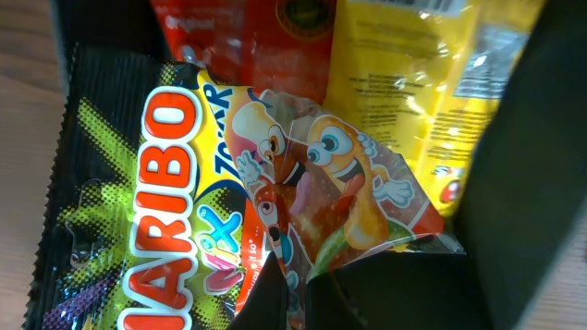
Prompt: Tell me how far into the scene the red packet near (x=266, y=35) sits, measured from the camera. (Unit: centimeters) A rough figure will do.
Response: 14 centimetres

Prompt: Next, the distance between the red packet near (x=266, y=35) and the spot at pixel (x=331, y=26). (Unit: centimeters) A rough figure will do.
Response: 3 centimetres

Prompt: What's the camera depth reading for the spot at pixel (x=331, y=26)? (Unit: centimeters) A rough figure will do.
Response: 13 centimetres

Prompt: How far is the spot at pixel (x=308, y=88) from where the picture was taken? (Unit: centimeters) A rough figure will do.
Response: 14 centimetres

